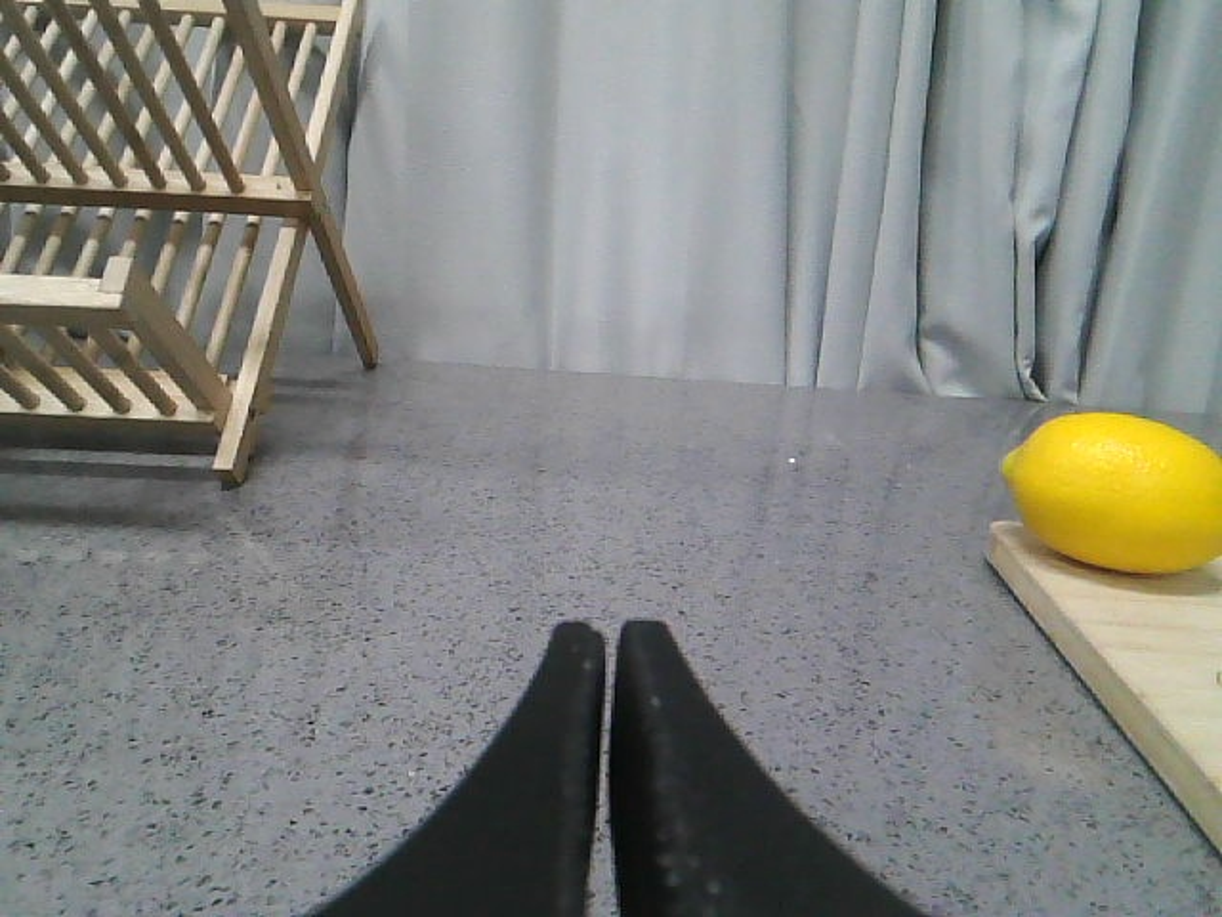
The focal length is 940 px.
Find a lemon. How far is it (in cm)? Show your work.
Pixel: (1117, 491)
Endpoints: (1111, 413), (1111, 568)
Size in the image = 568 - 413 = 155 px
True size ≈ 6.3 cm
Distance from the camera = focal length * true size / size in the image = 940 * 6.3 / 155 = 38.2 cm
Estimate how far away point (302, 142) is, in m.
0.542
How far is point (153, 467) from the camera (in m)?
0.514
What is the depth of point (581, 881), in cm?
6.6
